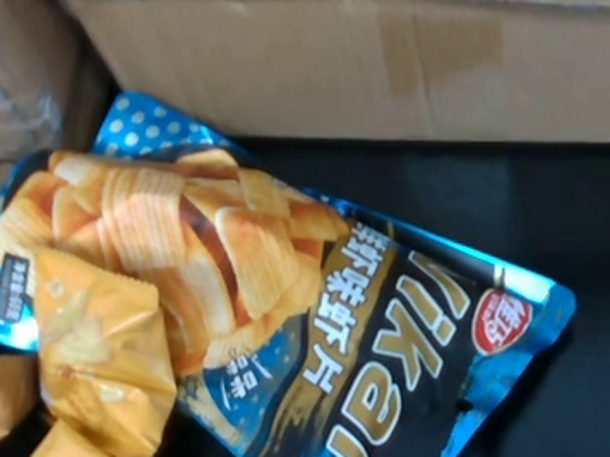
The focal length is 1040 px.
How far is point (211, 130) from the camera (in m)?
0.478
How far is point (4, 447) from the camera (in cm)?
44.4
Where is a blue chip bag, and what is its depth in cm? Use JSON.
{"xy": [345, 344], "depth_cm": 39.8}
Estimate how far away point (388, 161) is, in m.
0.496
